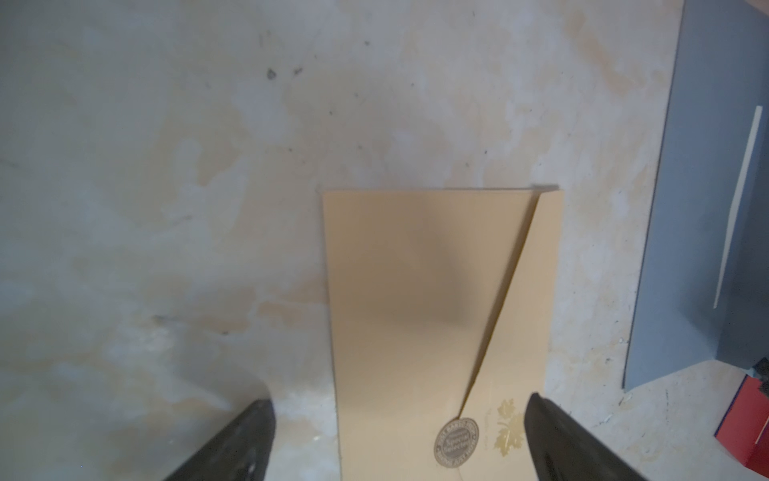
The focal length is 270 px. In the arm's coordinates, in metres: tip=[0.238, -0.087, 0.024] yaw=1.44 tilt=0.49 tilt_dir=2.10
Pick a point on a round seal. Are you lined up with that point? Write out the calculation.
Round seal: at (457, 436)
Going straight down, the gripper lands at: (380, 382)
Gap right in the picture ≈ 0.039 m
Gap up in the picture ≈ -0.036 m
Picture right, in the arm's axes = (cos(yaw), sin(yaw)) = (cos(1.44), sin(1.44)) = (0.130, 0.991)
Picture up, in the arm's axes = (-sin(yaw), cos(yaw)) = (-0.991, 0.130)
Move = gap right × picture right + gap up × picture up = 0.039 × (0.130, 0.991) + (-0.036) × (-0.991, 0.130) = (0.041, 0.034) m
Target = tip + move = (0.238, -0.087) + (0.041, 0.034) = (0.279, -0.053) m
Distance to move = √(0.041² + 0.034²) = 0.053 m
Lined up (within 0.02 m)? 0.053 ≥ 0.02, so no
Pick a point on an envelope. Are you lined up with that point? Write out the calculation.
Envelope: at (441, 263)
Going straight down, the gripper lands at: (380, 382)
Gap right in the picture ≈ 0.027 m
Gap up in the picture ≈ 0.044 m
Picture right, in the arm's axes = (cos(yaw), sin(yaw)) = (cos(1.44), sin(1.44)) = (0.130, 0.991)
Picture up, in the arm's axes = (-sin(yaw), cos(yaw)) = (-0.991, 0.130)
Move = gap right × picture right + gap up × picture up = 0.027 × (0.130, 0.991) + 0.044 × (-0.991, 0.130) = (-0.040, 0.032) m
Target = tip + move = (0.238, -0.087) + (-0.040, 0.032) = (0.198, -0.055) m
Distance to move = √((-0.040)² + 0.032²) = 0.051 m
Lined up (within 0.02 m)? 0.051 ≥ 0.02, so no
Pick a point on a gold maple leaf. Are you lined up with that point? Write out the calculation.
Gold maple leaf: at (511, 433)
Going straight down, the gripper lands at: (380, 382)
Gap right in the picture ≈ 0.073 m
Gap up in the picture ≈ -0.046 m
Picture right, in the arm's axes = (cos(yaw), sin(yaw)) = (cos(1.44), sin(1.44)) = (0.130, 0.991)
Picture up, in the arm's axes = (-sin(yaw), cos(yaw)) = (-0.991, 0.130)
Move = gap right × picture right + gap up × picture up = 0.073 × (0.130, 0.991) + (-0.046) × (-0.991, 0.130) = (0.055, 0.066) m
Target = tip + move = (0.238, -0.087) + (0.055, 0.066) = (0.293, -0.021) m
Distance to move = √(0.055² + 0.066²) = 0.086 m
Lined up (within 0.02 m)? 0.086 ≥ 0.02, so no
